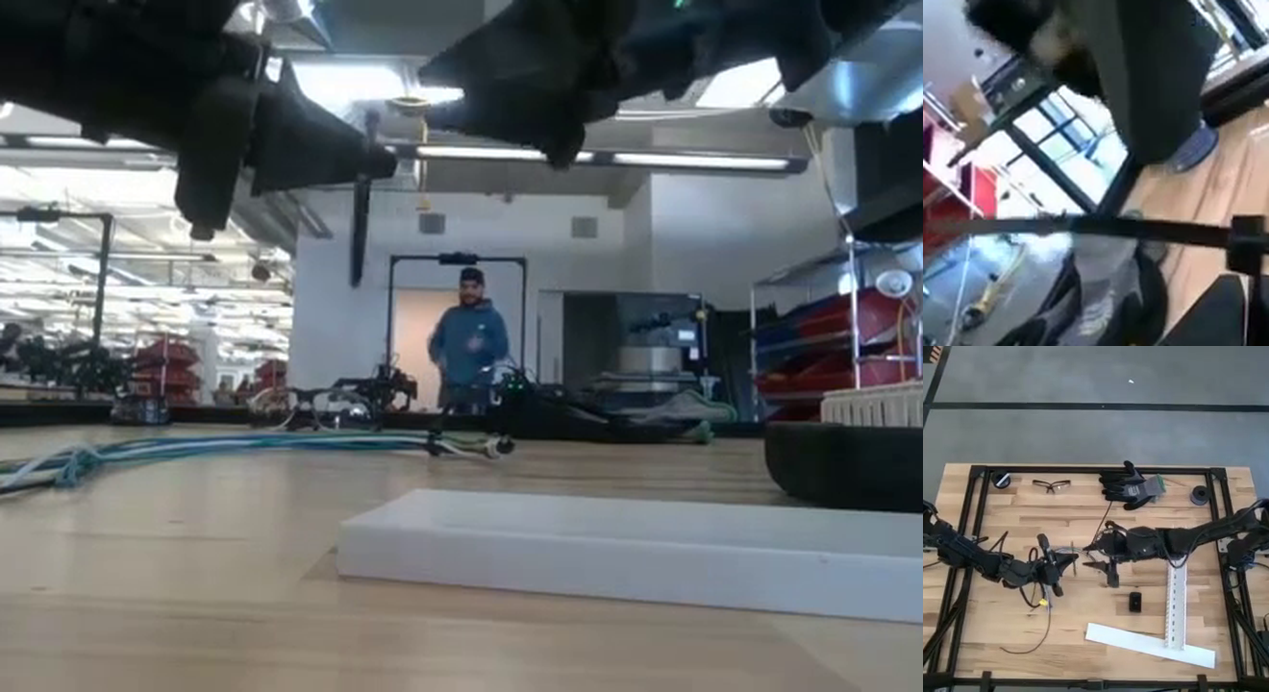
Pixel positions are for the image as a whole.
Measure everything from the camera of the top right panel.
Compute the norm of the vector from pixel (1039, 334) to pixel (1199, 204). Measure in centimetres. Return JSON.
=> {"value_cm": 19}
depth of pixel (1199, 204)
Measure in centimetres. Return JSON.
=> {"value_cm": 53}
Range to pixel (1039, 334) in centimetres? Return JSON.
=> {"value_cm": 50}
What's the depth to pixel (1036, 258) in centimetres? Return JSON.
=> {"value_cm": 324}
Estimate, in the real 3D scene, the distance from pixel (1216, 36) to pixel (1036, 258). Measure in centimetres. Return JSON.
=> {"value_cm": 314}
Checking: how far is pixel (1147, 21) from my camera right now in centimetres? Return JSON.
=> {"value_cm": 14}
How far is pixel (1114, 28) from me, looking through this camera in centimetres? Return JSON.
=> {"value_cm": 13}
